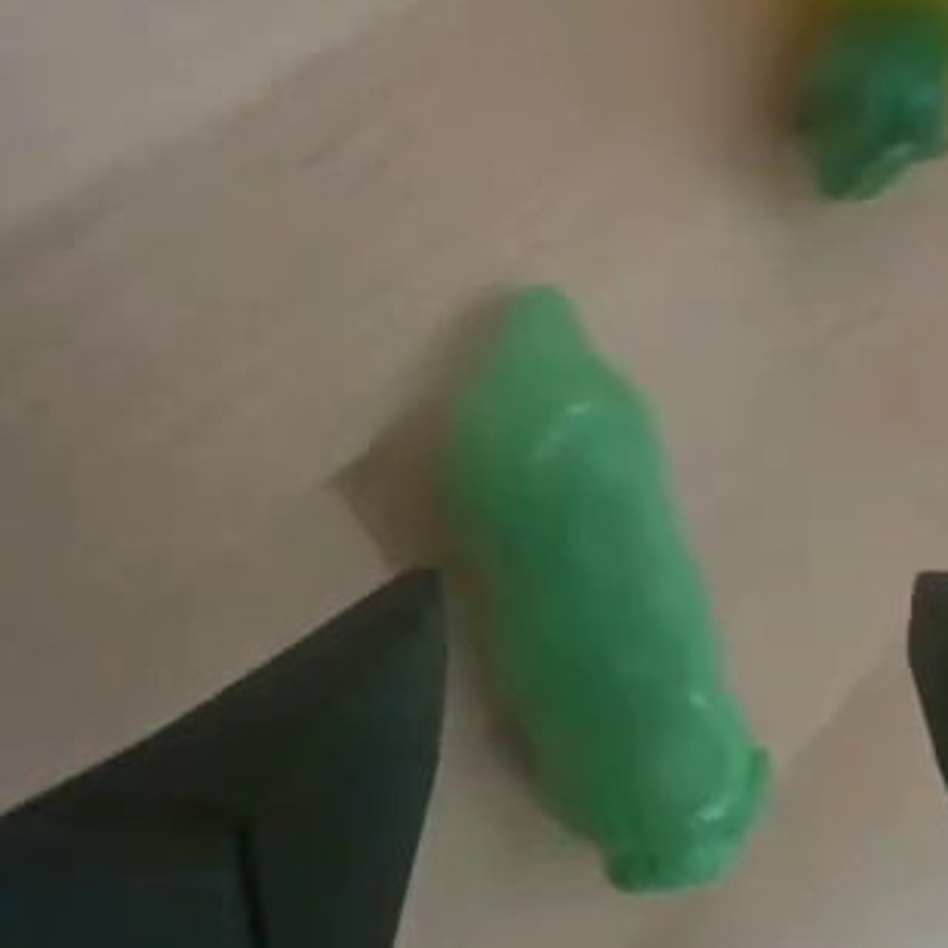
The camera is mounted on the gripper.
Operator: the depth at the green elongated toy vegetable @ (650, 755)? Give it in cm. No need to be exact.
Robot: 13 cm
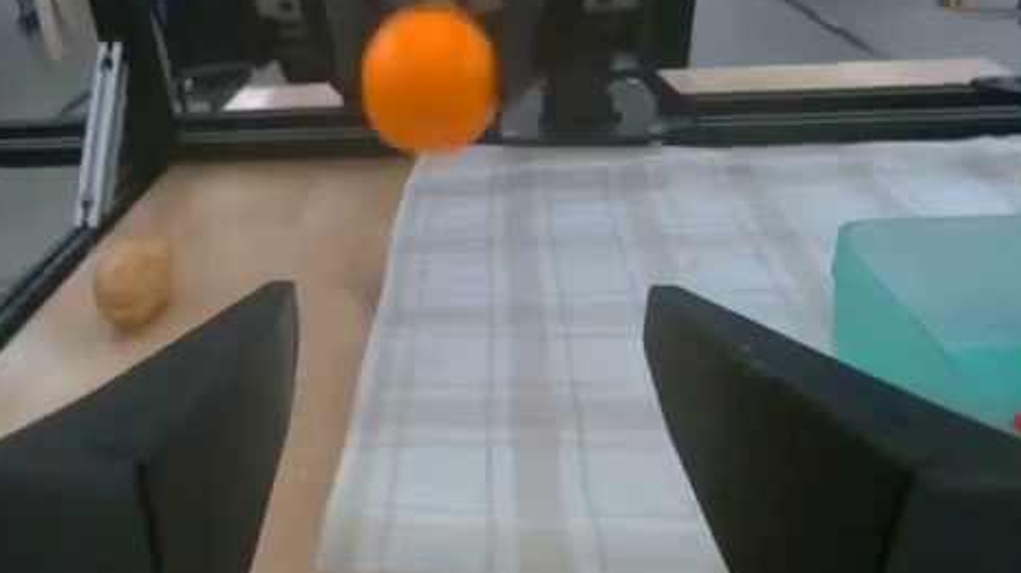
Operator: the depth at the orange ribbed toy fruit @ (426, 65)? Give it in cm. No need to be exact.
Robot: 25 cm
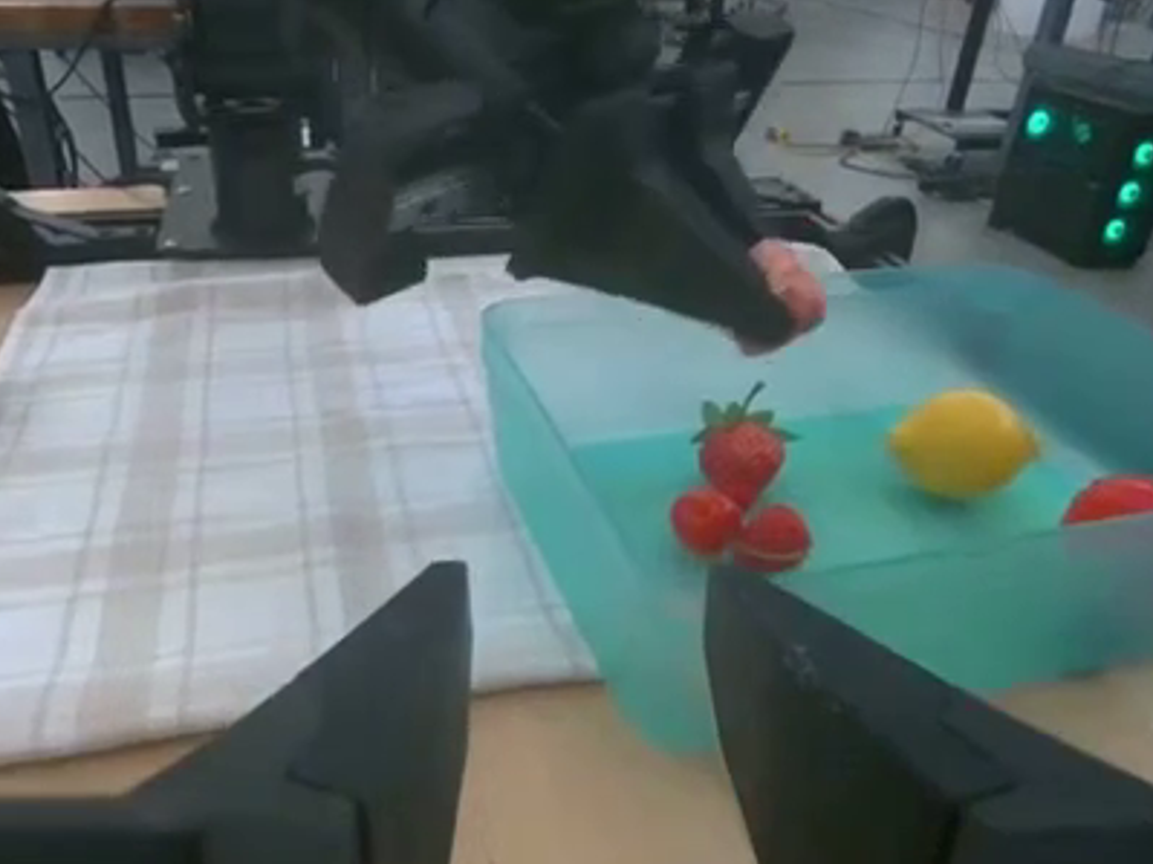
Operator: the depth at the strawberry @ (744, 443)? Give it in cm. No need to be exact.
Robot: 37 cm
